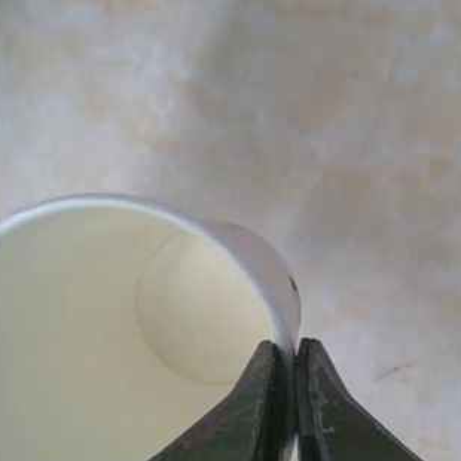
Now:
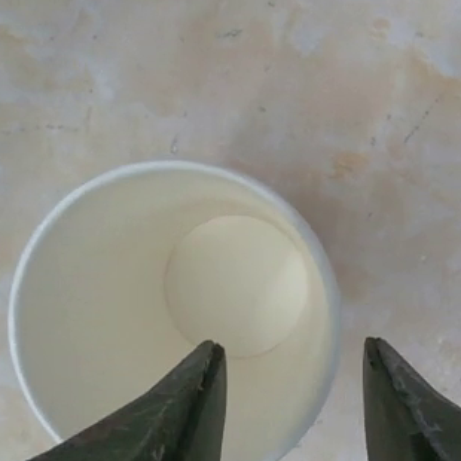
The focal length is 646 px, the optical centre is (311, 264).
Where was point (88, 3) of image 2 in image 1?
[250, 59]
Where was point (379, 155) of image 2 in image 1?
out of view
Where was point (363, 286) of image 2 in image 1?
[454, 258]
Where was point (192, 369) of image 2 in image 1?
on the gripper
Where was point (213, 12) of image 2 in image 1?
[339, 59]
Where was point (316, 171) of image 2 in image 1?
[416, 172]
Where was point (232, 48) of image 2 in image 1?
[353, 84]
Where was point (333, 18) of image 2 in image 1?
[428, 58]
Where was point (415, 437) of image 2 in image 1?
on the gripper
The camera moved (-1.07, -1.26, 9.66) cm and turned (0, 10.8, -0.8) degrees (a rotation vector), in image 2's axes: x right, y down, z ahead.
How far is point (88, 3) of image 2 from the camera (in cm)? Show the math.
Same point in image 1: (250, 59)
Lens distortion: small
Without the rotation = (250, 59) rotated by (0, -10.8, 0.8) degrees = (126, 50)
Shift in y = 50 - 3 = 47 px
Pixels from centre = 50 - 264 = -214 px
Depth = (focal length * move down - pixels from centre * move ahead) / shift = (646 * (-1.26) - (-214) * 9.66) / 47 = (-813.96 - (-2067.24)) / 47 = 1253.28 / 47 = 26.7 cm
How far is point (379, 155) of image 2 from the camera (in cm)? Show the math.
Same point in image 1: out of view, so can't triangulate
Depth ≈ 27.0 cm
